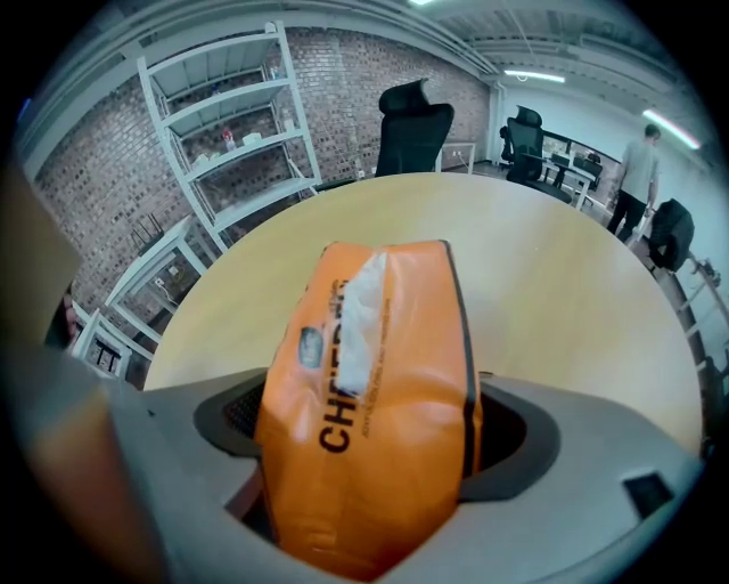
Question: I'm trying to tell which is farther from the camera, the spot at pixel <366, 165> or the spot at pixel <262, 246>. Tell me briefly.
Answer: Probably the spot at pixel <366, 165>.

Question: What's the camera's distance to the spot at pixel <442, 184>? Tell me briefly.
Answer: 14.6 inches, roughly.

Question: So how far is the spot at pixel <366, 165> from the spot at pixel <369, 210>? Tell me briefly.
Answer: Around 91.6 inches.

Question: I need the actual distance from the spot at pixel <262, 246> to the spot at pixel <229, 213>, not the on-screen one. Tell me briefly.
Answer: That's roughly 54.2 inches.

